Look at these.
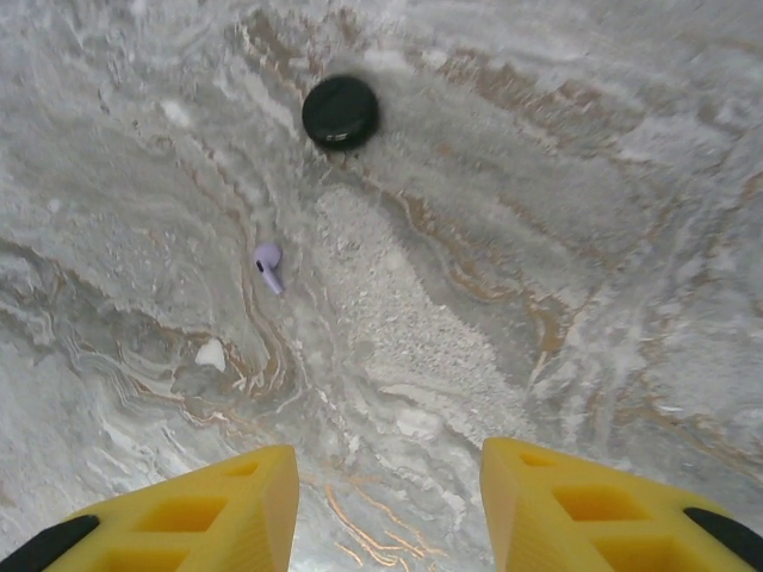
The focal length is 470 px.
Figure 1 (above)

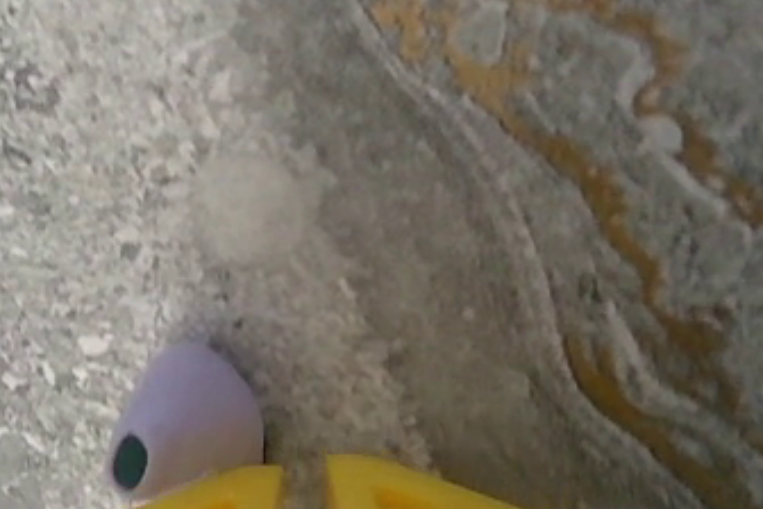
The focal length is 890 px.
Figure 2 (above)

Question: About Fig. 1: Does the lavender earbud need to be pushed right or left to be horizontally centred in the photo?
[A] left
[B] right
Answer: [B] right

